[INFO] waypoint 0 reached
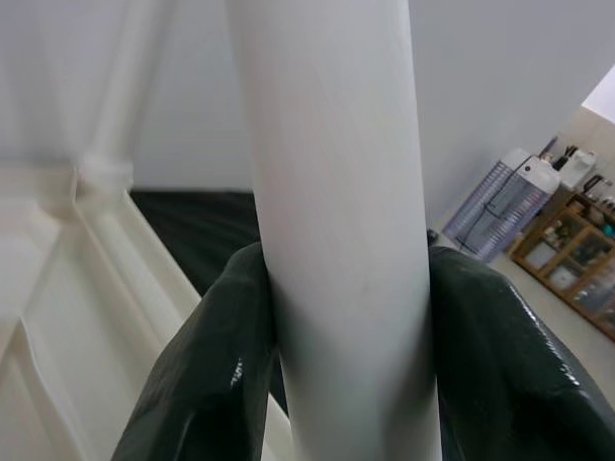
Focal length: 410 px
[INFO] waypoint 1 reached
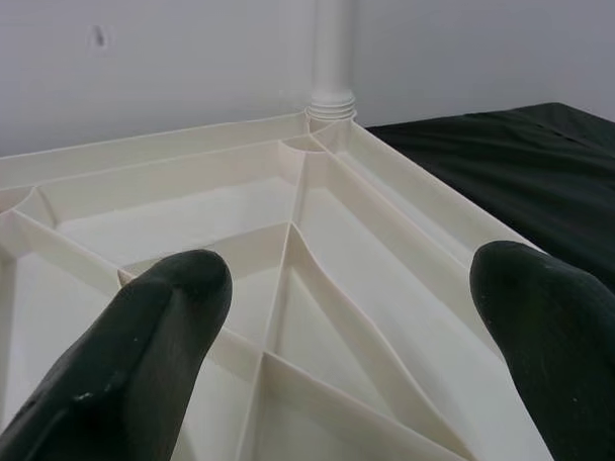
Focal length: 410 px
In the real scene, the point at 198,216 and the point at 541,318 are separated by 25 centimetres, point to point.
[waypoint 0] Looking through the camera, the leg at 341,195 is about 7 centimetres away.
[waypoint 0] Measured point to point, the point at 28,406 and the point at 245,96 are 26 centimetres apart.
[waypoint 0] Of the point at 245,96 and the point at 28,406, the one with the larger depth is the point at 28,406.
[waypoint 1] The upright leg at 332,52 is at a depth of 35 centimetres.
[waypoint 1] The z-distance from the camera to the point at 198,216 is 29 centimetres.
